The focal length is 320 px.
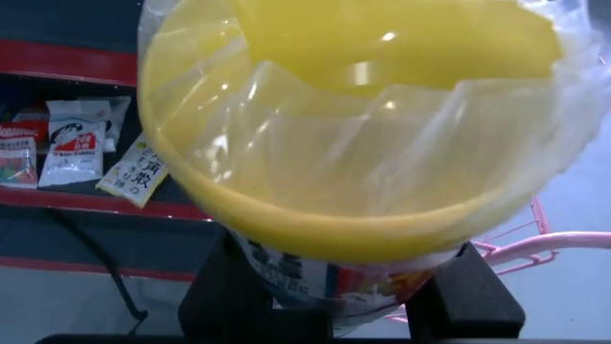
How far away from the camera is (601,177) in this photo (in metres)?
1.607

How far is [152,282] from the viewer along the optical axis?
108.2 centimetres

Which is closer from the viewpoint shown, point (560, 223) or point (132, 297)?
point (132, 297)

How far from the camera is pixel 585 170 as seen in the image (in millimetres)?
1617

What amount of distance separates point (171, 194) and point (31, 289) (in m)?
0.729

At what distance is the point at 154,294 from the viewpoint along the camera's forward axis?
1065 mm

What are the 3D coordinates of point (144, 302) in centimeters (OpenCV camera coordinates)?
(-53.5, 43.6, 104.8)

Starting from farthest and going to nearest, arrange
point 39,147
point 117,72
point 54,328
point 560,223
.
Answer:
point 560,223
point 54,328
point 39,147
point 117,72

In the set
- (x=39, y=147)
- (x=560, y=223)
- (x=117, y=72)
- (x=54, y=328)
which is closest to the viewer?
(x=117, y=72)

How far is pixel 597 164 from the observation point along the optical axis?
165.0 centimetres

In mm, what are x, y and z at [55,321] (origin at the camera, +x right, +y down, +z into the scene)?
(-792, 473, 999)

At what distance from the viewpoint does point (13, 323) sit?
3.244 feet

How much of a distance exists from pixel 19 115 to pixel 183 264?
1.981ft

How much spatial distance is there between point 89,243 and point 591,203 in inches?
84.45

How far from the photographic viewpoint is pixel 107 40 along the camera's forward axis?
15.28 inches

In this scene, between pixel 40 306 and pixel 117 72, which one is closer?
pixel 117 72

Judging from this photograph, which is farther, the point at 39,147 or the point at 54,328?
the point at 54,328

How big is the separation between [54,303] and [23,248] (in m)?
0.210

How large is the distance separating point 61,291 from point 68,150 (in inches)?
23.18

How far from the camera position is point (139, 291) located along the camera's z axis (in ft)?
3.488

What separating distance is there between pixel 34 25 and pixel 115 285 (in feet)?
3.031

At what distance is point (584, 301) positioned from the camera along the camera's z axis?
4.266 feet

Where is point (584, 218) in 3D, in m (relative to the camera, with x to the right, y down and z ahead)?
(1.299, 0.217, 1.473)
